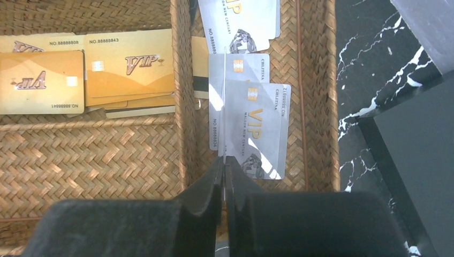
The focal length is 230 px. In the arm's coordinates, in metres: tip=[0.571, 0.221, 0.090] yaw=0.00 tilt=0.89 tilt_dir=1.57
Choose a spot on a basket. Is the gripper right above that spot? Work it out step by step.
Basket: at (87, 156)
Where the gripper would land: (217, 151)
Offset right in the image ≈ -0.119 m
Offset up in the image ≈ -0.005 m
Image right, in the arm's axes = (cos(yaw), sin(yaw)) = (cos(0.00), sin(0.00)) = (1.000, 0.000)
Image up, in the arm's axes = (-sin(yaw), cos(yaw)) = (0.000, 1.000)
Move = offset right × image right + offset up × image up = -0.119 × (1.000, 0.000) + (-0.005) × (0.000, 1.000) = (-0.119, -0.005) m
New position = tip + move = (0.571, 0.221) + (-0.119, -0.005) = (0.452, 0.216) m
Length of the move = √((-0.119)² + (-0.005)²) = 0.119 m
Lined up (within 0.02 m)? 0.119 ≥ 0.02, so no
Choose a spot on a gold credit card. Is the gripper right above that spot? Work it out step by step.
Gold credit card: at (42, 75)
Where the gripper would land: (217, 151)
Offset right in the image ≈ -0.152 m
Offset up in the image ≈ 0.067 m
Image right, in the arm's axes = (cos(yaw), sin(yaw)) = (cos(0.00), sin(0.00)) = (1.000, 0.000)
Image up, in the arm's axes = (-sin(yaw), cos(yaw)) = (0.000, 1.000)
Move = offset right × image right + offset up × image up = -0.152 × (1.000, 0.000) + 0.067 × (0.000, 1.000) = (-0.152, 0.067) m
New position = tip + move = (0.571, 0.221) + (-0.152, 0.067) = (0.419, 0.288) m
Length of the move = √((-0.152)² + 0.067²) = 0.166 m
Lined up (within 0.02 m)? 0.166 ≥ 0.02, so no
